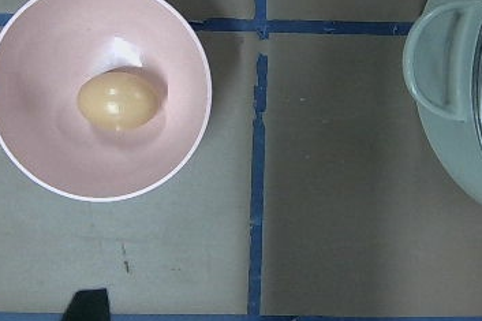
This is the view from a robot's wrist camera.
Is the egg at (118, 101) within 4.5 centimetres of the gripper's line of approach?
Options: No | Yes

No

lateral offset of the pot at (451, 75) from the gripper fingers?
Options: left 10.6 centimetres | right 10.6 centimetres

right 10.6 centimetres

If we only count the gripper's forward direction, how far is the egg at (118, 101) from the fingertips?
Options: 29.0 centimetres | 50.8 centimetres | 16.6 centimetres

29.0 centimetres

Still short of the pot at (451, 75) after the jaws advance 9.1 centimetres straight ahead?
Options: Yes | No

Yes

